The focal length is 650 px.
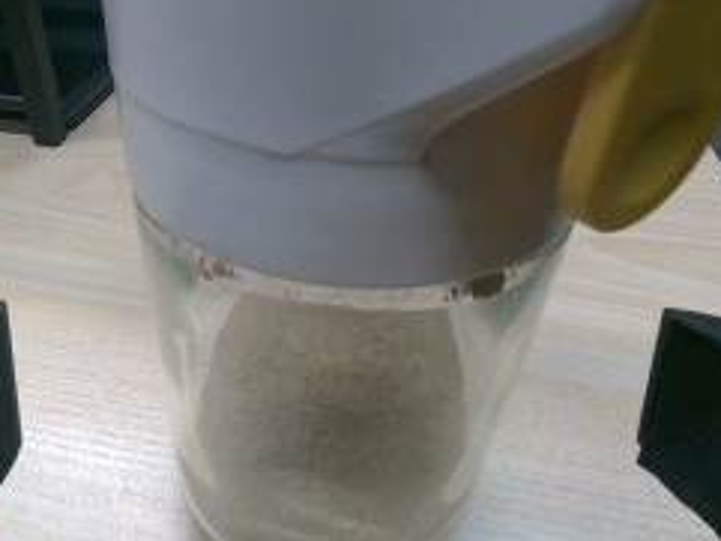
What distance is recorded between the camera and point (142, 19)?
0.200 feet

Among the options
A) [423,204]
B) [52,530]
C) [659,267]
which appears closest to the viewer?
[423,204]

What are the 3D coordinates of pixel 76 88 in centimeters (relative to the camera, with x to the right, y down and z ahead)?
(-13.2, -8.5, 28.8)

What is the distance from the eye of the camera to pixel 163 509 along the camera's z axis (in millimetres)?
143

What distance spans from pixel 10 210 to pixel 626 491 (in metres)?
0.216

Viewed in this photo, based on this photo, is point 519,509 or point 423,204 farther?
point 519,509

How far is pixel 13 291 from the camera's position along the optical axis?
194 mm

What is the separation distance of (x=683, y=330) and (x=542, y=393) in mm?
97

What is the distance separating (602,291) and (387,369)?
0.519 ft

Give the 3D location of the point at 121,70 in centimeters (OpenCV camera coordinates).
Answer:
(-2.6, -2.2, 6.9)

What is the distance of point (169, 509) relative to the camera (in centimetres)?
14.3

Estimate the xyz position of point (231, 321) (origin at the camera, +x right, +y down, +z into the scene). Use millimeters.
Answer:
(-16, 6, 80)

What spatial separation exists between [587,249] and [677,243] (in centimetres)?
3.4

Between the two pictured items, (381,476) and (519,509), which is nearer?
(381,476)

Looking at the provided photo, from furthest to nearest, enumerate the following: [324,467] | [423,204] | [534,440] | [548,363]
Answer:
[548,363] > [534,440] > [324,467] > [423,204]

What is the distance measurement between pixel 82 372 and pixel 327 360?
0.118 meters

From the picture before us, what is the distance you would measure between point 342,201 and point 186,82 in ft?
0.062

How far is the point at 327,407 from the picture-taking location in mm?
87

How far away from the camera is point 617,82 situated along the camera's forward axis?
0.051 meters

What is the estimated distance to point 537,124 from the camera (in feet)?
0.202

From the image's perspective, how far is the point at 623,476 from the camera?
166mm

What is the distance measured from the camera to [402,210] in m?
0.065

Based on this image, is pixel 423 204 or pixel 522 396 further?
pixel 522 396
